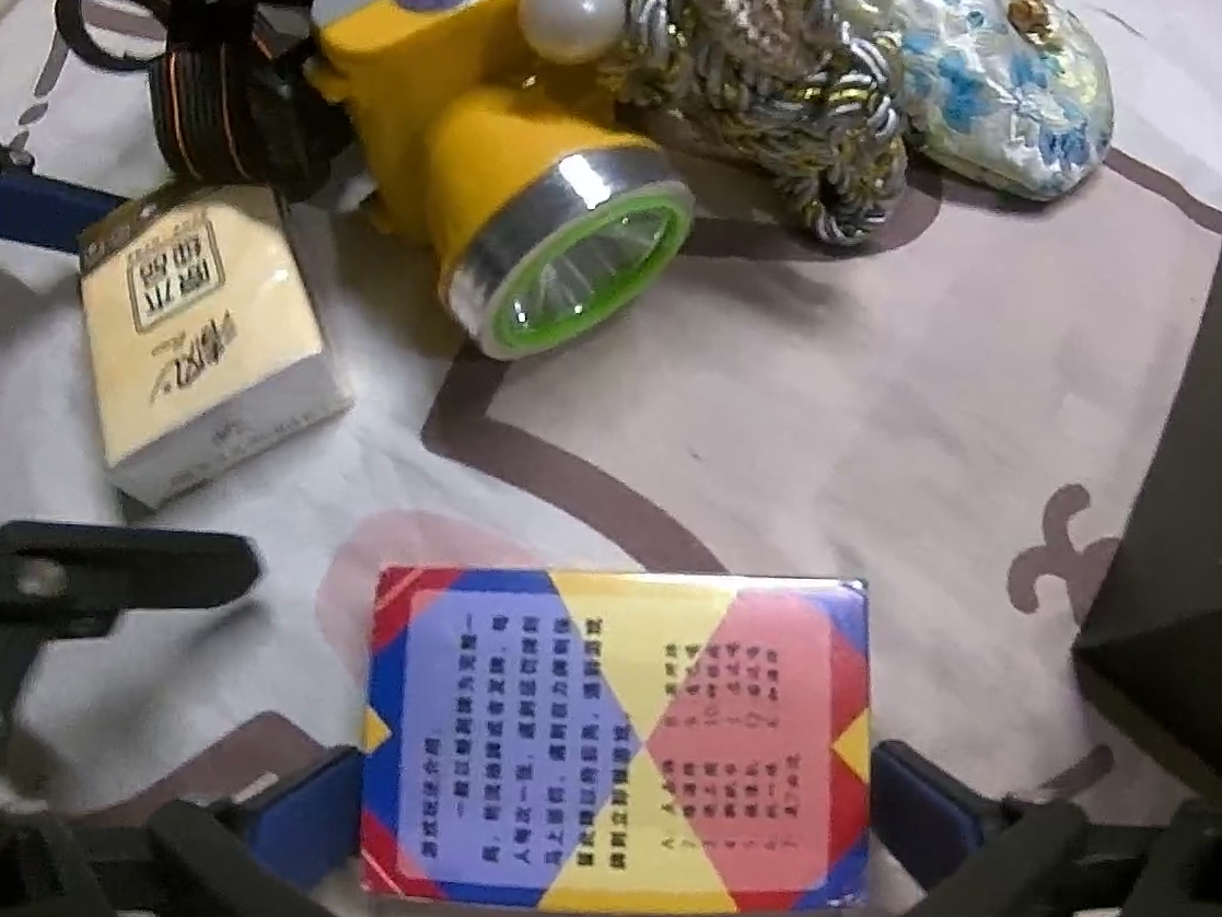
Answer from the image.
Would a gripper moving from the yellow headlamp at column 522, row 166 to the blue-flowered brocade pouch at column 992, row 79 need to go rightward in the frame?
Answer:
Yes.
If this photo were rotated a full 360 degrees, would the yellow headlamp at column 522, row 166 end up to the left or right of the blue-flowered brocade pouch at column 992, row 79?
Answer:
Left.
